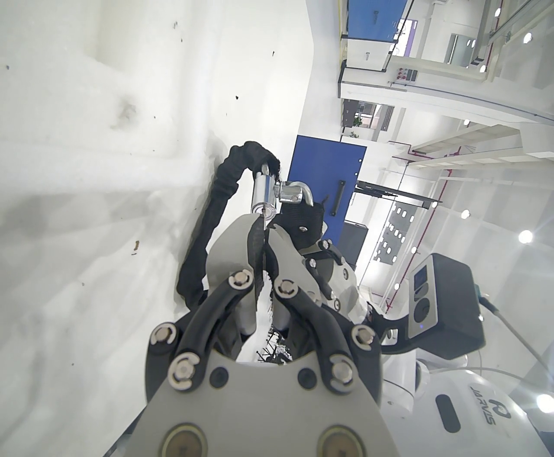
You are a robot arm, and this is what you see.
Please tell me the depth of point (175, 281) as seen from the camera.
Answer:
Approximately 23 cm.
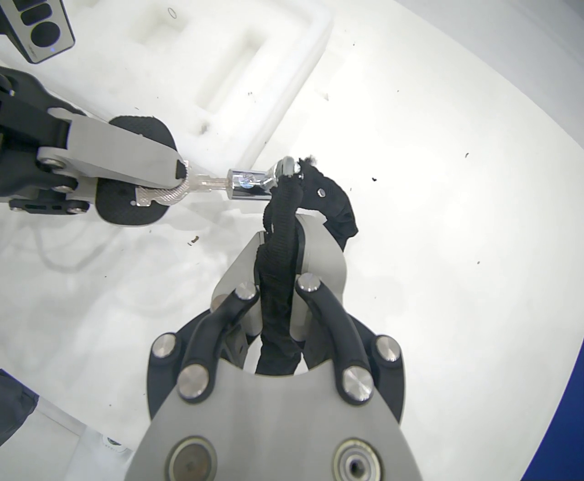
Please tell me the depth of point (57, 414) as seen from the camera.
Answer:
Approximately 71 cm.
